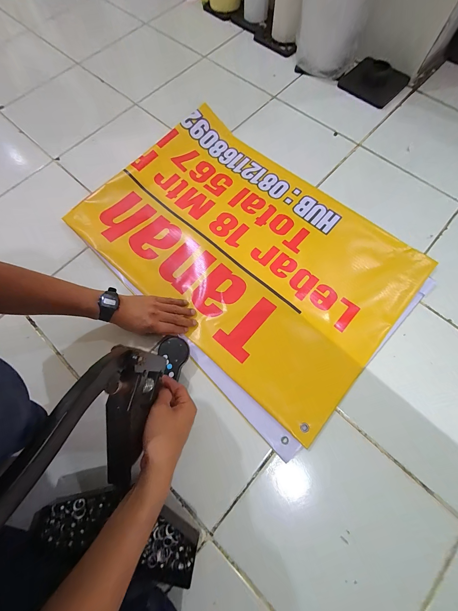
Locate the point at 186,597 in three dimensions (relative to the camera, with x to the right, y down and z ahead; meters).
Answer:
(-0.085, 0.579, 0.479)

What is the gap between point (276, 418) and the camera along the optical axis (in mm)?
454

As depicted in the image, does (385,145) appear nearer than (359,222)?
No

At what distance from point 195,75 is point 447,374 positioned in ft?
3.593

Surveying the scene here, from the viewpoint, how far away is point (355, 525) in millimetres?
503

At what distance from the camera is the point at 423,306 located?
0.518 metres

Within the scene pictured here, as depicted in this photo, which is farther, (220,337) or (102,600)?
(220,337)

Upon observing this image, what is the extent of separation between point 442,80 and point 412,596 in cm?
126.7

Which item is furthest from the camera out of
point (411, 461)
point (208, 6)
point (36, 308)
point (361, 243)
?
point (208, 6)

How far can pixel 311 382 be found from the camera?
1.519 feet

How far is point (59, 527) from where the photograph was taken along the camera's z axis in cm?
36.6

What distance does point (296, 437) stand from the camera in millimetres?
441

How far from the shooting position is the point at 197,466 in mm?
432

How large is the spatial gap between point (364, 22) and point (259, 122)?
0.370 m

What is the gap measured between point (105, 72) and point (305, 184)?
102.3cm

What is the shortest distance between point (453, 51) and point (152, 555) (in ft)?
4.885

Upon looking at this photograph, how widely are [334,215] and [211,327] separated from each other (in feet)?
1.338

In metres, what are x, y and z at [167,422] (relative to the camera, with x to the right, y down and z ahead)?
(-0.085, 0.162, 0.332)

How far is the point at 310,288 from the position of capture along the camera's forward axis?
53.3 centimetres

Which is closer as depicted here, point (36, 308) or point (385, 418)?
point (36, 308)

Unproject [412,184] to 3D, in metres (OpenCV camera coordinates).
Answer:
(0.503, -0.331, 0.661)

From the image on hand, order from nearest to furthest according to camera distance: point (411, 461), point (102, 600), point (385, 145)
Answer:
1. point (102, 600)
2. point (411, 461)
3. point (385, 145)

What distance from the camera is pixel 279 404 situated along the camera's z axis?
458mm
